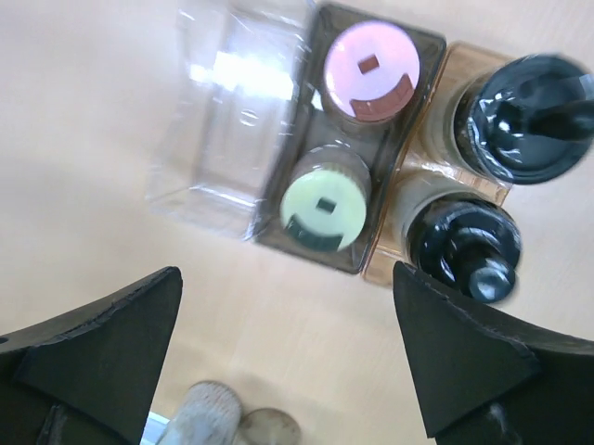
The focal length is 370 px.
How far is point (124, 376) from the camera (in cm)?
10.2
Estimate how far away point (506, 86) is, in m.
0.170
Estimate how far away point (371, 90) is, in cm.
18.1
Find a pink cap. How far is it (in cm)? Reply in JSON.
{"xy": [372, 67], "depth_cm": 17.8}
